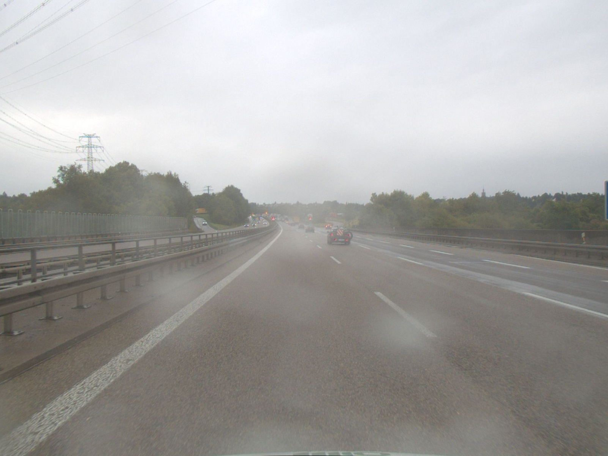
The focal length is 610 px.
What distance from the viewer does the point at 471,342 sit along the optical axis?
838 cm

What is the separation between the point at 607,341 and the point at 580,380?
2551 millimetres

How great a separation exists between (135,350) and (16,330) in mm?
2044

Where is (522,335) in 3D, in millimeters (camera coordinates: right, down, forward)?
(3254, 1522, 9120)

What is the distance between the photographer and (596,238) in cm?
3124

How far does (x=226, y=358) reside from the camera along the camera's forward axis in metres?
7.41

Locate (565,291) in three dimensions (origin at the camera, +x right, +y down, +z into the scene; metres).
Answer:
(6.56, 1.52, 15.35)

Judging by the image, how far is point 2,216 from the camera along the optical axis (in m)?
53.6

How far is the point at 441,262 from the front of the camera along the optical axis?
28.5 m

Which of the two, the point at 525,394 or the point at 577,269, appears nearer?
the point at 525,394

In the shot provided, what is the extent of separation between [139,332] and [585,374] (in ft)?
20.0

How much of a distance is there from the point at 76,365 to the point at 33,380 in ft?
2.66

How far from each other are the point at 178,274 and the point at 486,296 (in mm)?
9927

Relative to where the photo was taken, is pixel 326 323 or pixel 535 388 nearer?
pixel 535 388

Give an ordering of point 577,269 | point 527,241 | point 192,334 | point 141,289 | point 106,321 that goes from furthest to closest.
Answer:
1. point 527,241
2. point 577,269
3. point 141,289
4. point 106,321
5. point 192,334

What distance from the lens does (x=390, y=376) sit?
655 cm

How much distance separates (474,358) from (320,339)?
2.22 metres

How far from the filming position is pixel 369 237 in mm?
50871

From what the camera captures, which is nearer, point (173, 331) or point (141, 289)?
point (173, 331)

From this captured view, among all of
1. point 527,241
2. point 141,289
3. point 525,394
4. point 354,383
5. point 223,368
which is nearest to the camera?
point 525,394

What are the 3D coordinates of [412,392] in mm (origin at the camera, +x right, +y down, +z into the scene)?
(1041, 1499, 5862)

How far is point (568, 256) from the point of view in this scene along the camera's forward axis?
32293 millimetres

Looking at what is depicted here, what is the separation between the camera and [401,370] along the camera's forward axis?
681 cm
